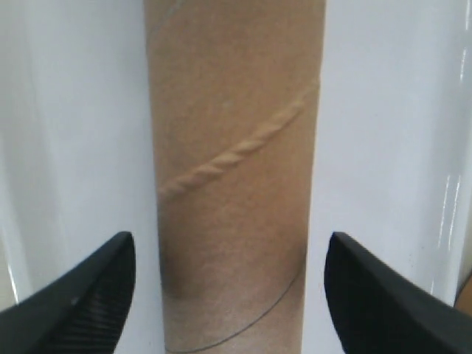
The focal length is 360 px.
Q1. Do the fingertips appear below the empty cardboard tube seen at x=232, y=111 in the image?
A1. yes

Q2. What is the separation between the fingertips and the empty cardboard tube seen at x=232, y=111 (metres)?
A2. 0.056

